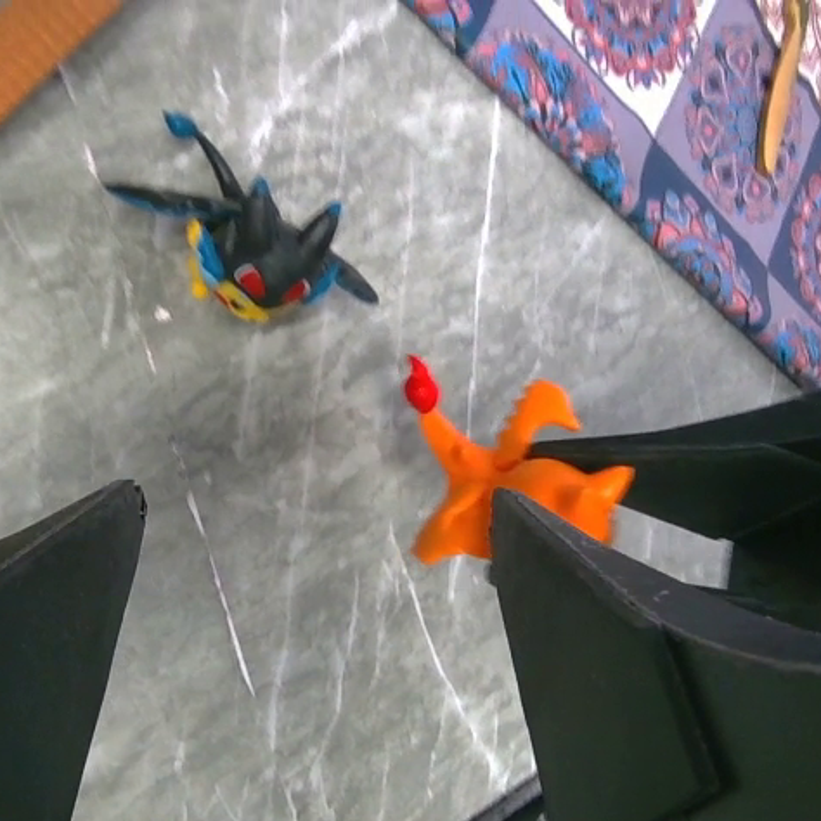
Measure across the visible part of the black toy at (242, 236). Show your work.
Real size ≈ 3.8 cm
Endpoints: (209, 296), (269, 191)
Apparent size = √((269 − 209)² + (296 − 191)²) = 121 px
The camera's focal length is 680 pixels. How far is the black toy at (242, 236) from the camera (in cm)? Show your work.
Distance = focal length × real size ÷ apparent size = 680 × 3.8 ÷ 121 = 21.4 cm
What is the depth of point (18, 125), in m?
0.219
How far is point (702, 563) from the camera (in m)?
0.384
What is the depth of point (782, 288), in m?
0.406
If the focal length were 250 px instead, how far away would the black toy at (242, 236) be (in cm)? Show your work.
Distance = focal length × real size ÷ apparent size = 250 × 3.8 ÷ 121 = 7.9 cm
